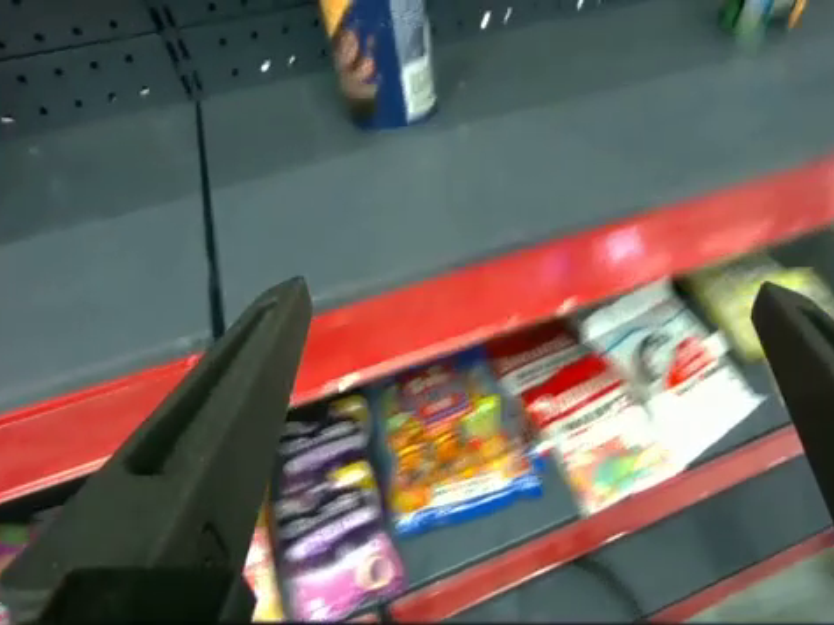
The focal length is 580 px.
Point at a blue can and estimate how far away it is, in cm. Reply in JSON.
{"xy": [378, 28], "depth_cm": 34.2}
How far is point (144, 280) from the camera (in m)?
0.305
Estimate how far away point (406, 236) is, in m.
0.310
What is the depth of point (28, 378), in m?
0.260
